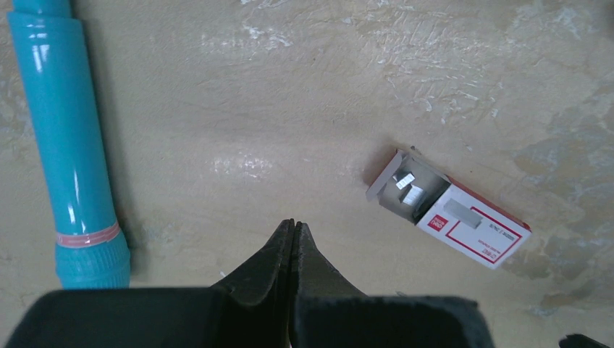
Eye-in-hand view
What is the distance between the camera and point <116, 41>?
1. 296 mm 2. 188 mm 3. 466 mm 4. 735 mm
2.

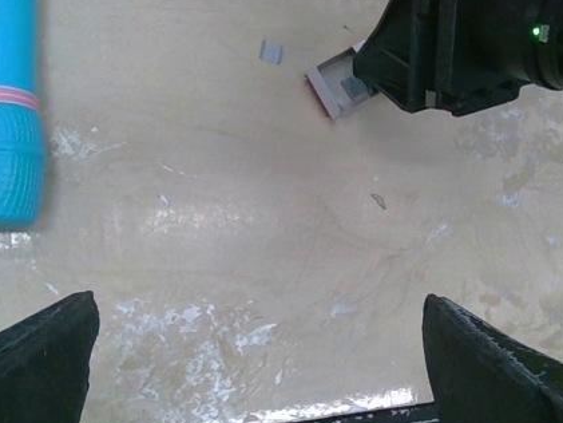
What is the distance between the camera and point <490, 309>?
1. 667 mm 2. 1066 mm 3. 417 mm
3.

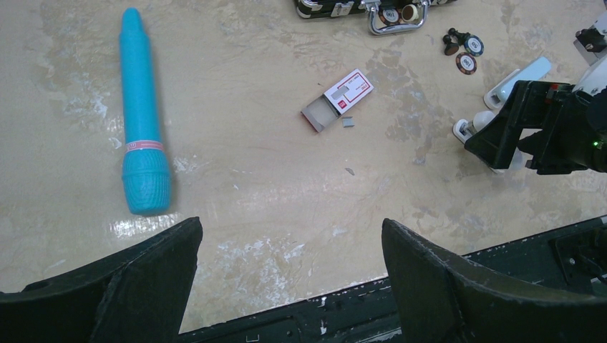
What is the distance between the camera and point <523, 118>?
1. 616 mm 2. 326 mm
2.

